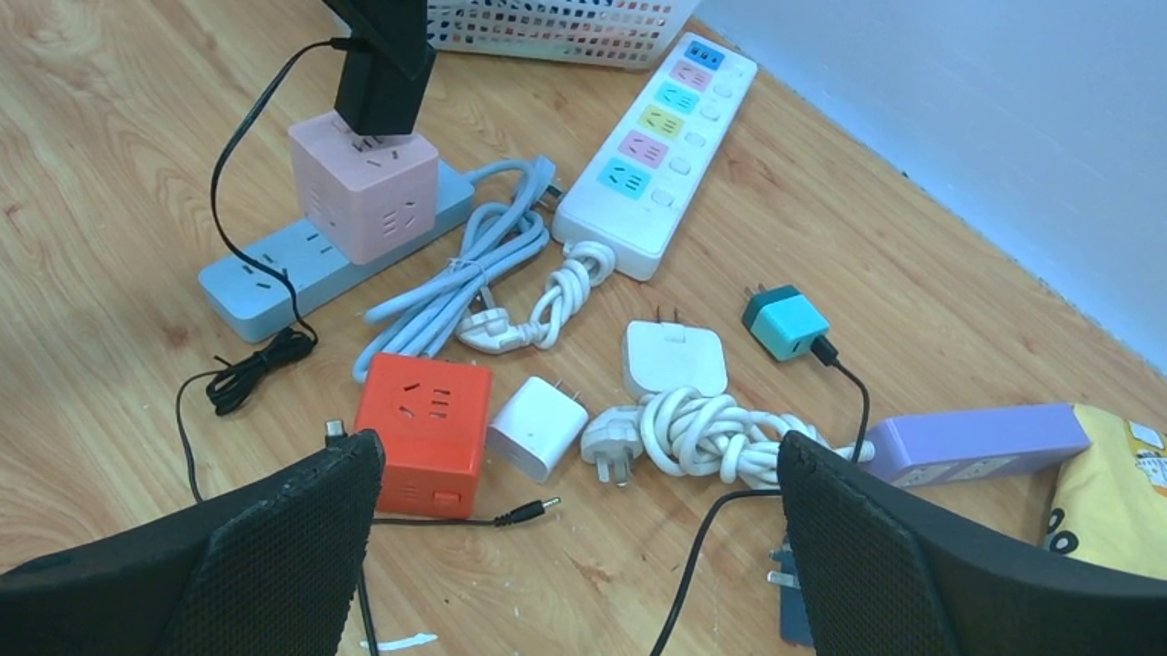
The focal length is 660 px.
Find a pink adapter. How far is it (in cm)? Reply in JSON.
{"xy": [365, 174], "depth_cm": 34.4}
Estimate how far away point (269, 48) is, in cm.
50.9
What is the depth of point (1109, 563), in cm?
37.9
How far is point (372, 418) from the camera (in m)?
0.299
